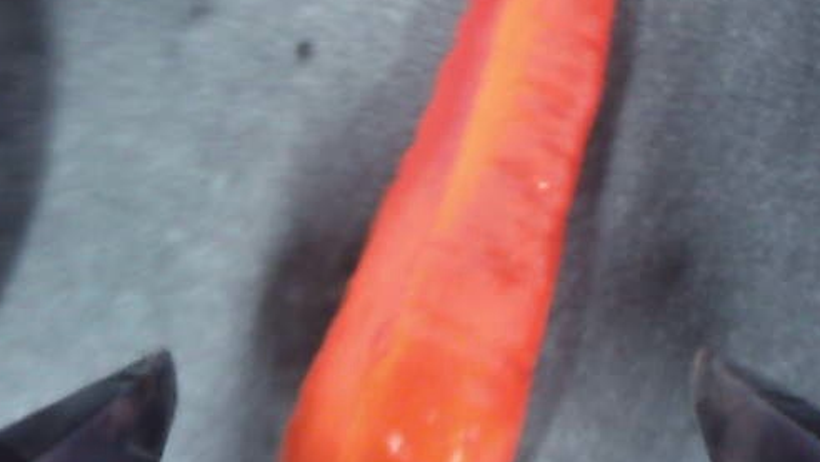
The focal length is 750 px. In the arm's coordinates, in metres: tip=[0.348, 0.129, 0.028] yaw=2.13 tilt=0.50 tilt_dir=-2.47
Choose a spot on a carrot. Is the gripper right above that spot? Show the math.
Carrot: at (405, 424)
Spot straight below the gripper: (439, 371)
Offset right in the picture ≈ -0.004 m
Offset up in the picture ≈ -0.007 m
Picture right, in the arm's axes = (cos(yaw), sin(yaw)) = (cos(2.13), sin(2.13)) = (-0.531, 0.848)
Picture up, in the arm's axes = (-sin(yaw), cos(yaw)) = (-0.848, -0.531)
Move = offset right × picture right + offset up × picture up = -0.004 × (-0.531, 0.848) + (-0.007) × (-0.848, -0.531) = (0.008, 0.000) m
Target = tip + move = (0.348, 0.129) + (0.008, 0.000) = (0.356, 0.129) m
Distance to move = √(0.008² + 0.000²) = 0.008 m
Lined up (within 0.02 m)? 0.008 < 0.02, so yes
